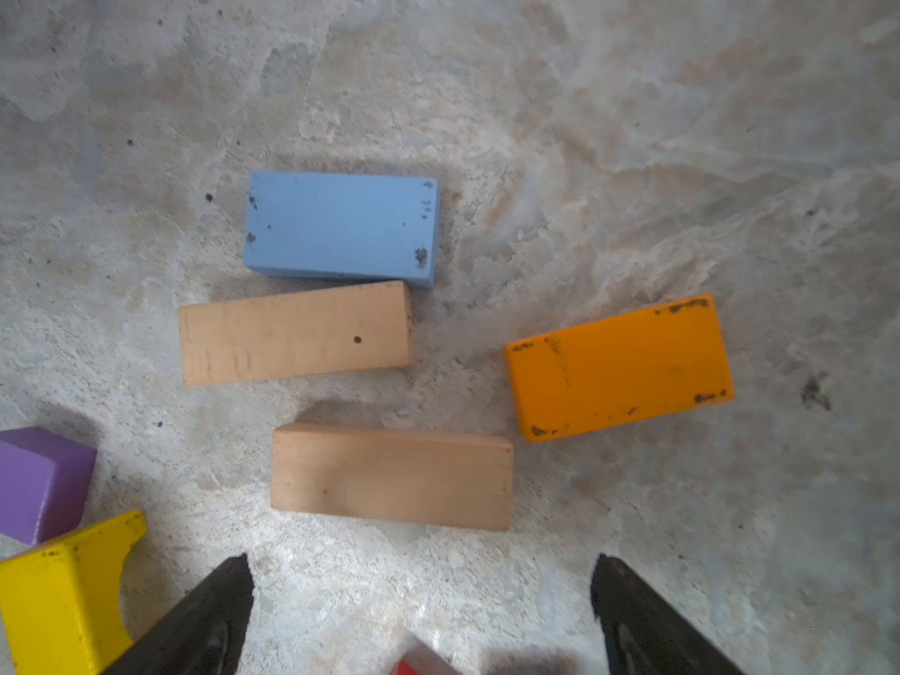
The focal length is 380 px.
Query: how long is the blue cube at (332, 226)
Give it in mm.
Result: 61 millimetres or so.
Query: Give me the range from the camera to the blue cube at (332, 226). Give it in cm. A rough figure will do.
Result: I'd say 12 centimetres.
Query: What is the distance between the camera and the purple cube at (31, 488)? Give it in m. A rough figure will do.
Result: The camera is 0.13 metres from the purple cube at (31, 488).
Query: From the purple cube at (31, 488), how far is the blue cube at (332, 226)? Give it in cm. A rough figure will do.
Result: Somewhere around 13 centimetres.
